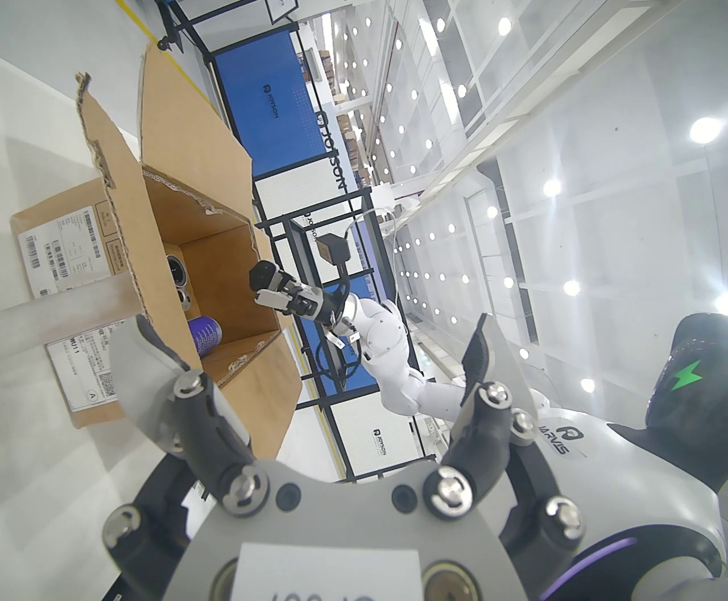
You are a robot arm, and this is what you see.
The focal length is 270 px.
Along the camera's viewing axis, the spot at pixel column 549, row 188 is 3.02 meters out.
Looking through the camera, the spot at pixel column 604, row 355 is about 2.99 meters away.
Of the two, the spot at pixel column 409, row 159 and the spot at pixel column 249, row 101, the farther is the spot at pixel column 409, row 159.
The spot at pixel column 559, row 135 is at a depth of 2.69 meters.
